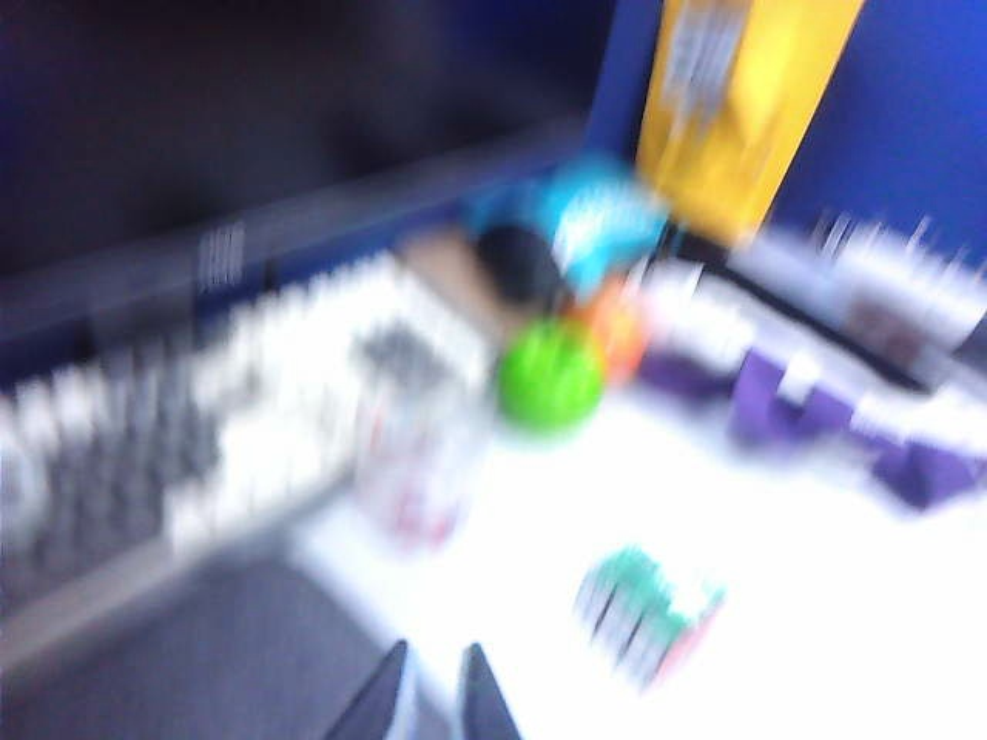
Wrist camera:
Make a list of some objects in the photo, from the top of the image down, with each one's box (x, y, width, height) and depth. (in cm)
1. yellow package: [637, 0, 227, 245], 66.6 cm
2. black monitor: [0, 0, 575, 278], 27.7 cm
3. black round object: [477, 224, 86, 81], 57.8 cm
4. keyboard: [0, 253, 495, 418], 37.7 cm
5. orange ball: [566, 276, 82, 108], 53.3 cm
6. green ball: [498, 319, 107, 113], 47.7 cm
7. purple ribbon: [640, 350, 347, 159], 49.6 cm
8. clear plastic cup: [355, 358, 139, 191], 43.4 cm
9. rubik's cube: [577, 547, 148, 141], 35.6 cm
10. black mouse pad: [0, 563, 386, 177], 33.9 cm

